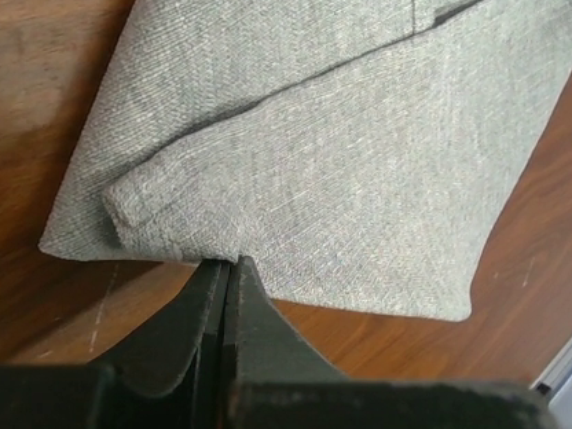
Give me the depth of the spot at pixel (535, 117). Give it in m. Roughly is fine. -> roughly 0.27 metres
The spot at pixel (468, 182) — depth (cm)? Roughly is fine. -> roughly 25 centimetres
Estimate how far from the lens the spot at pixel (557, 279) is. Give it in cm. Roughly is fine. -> roughly 46 centimetres
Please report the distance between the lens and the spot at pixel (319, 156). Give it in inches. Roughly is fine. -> roughly 7 inches
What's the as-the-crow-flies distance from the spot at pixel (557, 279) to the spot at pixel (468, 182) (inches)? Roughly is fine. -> roughly 10 inches
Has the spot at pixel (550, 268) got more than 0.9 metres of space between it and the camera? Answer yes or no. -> no
